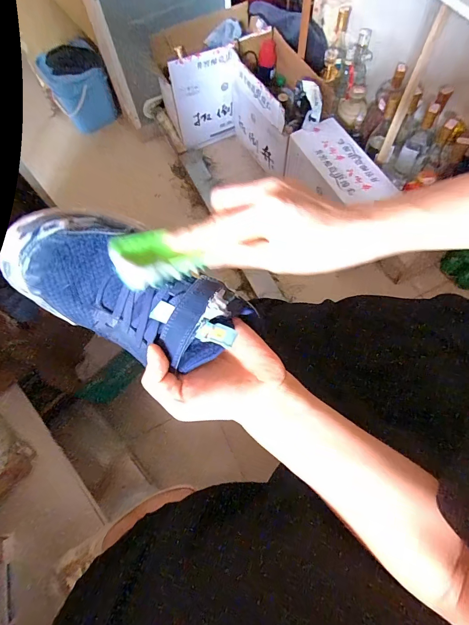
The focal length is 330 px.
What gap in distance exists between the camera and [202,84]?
4.128ft

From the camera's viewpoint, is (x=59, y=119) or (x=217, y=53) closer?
(x=217, y=53)

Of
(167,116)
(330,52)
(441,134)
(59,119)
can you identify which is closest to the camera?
(441,134)

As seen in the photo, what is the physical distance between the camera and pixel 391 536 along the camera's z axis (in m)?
0.253

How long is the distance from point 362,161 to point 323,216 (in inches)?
37.30

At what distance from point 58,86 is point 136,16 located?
462mm

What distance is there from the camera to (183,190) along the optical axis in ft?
4.828

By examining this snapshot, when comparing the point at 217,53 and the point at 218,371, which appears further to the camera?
the point at 217,53

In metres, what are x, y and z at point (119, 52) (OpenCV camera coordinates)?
(-0.433, -0.974, 1.251)

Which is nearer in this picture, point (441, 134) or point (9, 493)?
point (9, 493)

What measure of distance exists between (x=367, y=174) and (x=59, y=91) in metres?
1.301

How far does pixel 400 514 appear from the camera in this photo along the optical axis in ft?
0.821

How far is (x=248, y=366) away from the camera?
0.261 meters

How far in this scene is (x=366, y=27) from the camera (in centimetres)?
125.6

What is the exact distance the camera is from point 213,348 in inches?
9.98

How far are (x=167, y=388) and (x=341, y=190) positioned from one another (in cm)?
94.6

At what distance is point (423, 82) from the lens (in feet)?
3.210

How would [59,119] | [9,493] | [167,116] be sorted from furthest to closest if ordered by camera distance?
[59,119] > [167,116] > [9,493]

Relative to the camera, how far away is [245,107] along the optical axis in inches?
50.04

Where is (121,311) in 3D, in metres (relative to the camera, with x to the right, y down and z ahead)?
(-0.088, -0.001, 0.258)

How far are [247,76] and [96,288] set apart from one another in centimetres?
120.8

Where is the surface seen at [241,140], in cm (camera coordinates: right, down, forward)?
(3.2, -75.2, 146.3)

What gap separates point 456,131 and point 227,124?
34.55 inches
